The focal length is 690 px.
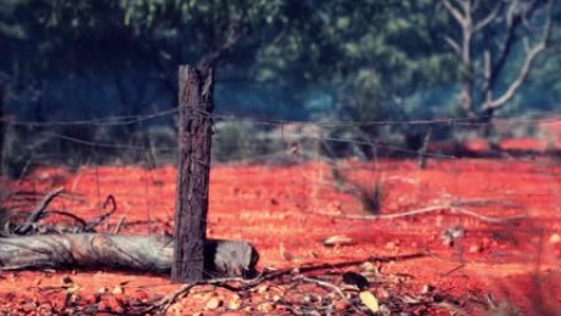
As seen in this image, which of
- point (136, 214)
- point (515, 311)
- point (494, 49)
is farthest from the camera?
point (494, 49)

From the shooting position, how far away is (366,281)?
5.23 meters

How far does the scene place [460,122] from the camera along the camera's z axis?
4.51m

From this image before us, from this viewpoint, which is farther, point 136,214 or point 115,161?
point 115,161

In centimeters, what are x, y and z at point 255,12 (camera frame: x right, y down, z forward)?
(-58, -340, 1605)

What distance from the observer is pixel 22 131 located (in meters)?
18.0

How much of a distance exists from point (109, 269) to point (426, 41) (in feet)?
67.6

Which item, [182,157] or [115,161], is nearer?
[182,157]

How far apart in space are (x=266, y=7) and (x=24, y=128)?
7730 mm

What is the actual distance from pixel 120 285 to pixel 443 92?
2188 inches

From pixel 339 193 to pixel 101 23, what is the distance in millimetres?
9366

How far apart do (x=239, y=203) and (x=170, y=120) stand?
67.9ft

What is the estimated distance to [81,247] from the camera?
5609mm

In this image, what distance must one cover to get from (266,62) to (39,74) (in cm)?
1220

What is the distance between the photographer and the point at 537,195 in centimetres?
1101

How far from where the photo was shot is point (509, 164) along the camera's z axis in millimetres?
15943

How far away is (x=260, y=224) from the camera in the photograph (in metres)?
8.49

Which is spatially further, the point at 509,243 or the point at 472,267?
the point at 509,243

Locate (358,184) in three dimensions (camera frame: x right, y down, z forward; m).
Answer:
(1.16, 0.39, 10.14)

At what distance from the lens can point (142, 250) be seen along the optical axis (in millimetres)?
5496

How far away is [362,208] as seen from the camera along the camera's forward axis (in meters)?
9.29

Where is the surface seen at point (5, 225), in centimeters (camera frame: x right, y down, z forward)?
(-257, 63, 651)

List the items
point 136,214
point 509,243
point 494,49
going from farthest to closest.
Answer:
point 494,49
point 136,214
point 509,243
